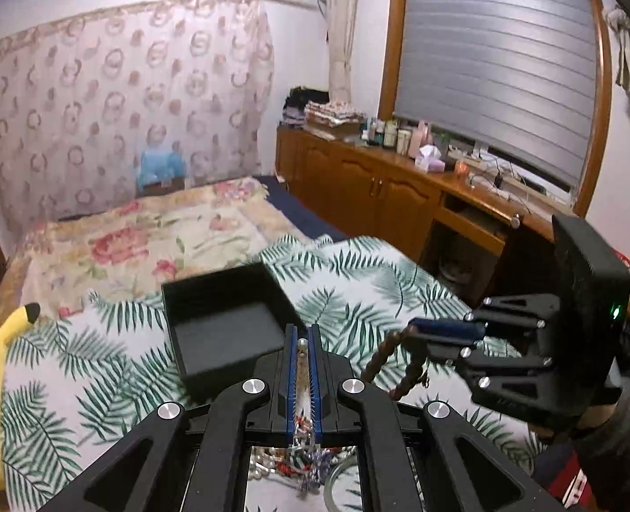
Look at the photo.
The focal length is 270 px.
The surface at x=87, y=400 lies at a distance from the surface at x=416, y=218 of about 1.43 meters.
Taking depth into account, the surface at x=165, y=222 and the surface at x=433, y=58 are 1.86 meters apart.
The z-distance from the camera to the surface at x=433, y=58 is 1.33 meters.
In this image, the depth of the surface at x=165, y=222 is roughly 1.06 meters.
